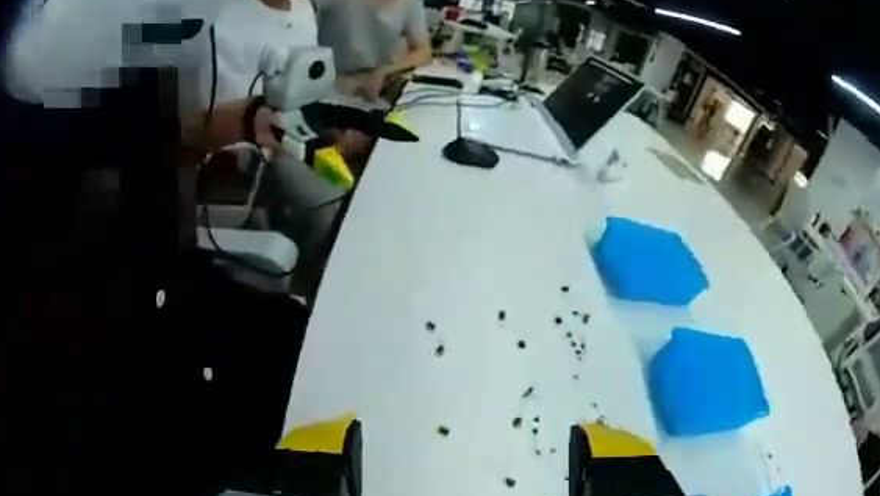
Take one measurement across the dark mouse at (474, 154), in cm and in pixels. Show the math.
Physical span ≈ 9.4 cm
Edges: (446, 147), (498, 160)
Apparent span = √((498 - 446)² + (160 - 147)²) = 54 px
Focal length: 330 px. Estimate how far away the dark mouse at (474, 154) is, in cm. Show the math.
Distance from the camera = focal length · physical span / apparent span = 330 · 9.4 / 54 = 57.4 cm
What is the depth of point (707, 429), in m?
0.259
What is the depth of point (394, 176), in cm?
48.8
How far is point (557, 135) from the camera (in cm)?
73.3
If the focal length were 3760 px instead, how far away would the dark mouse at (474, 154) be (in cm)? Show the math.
Distance from the camera = focal length · physical span / apparent span = 3760 · 9.4 / 54 = 654.5 cm
